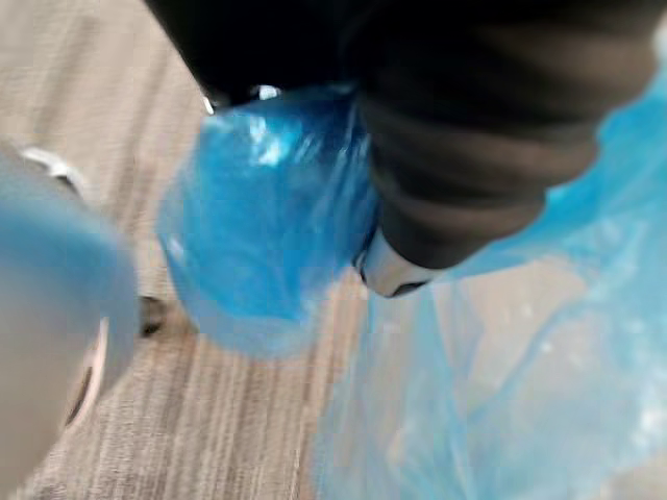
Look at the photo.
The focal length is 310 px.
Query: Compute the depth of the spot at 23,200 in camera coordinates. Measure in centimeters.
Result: The spot at 23,200 sits about 17.1 cm away.
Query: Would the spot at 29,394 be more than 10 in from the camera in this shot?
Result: No
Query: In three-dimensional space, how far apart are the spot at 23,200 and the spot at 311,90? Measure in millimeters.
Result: That's roughly 192 mm.
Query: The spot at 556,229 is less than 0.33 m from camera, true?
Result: Yes
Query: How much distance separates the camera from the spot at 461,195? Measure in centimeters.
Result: It's 6.5 cm away.
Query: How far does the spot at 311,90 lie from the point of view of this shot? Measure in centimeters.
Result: The spot at 311,90 sits about 7.8 cm away.
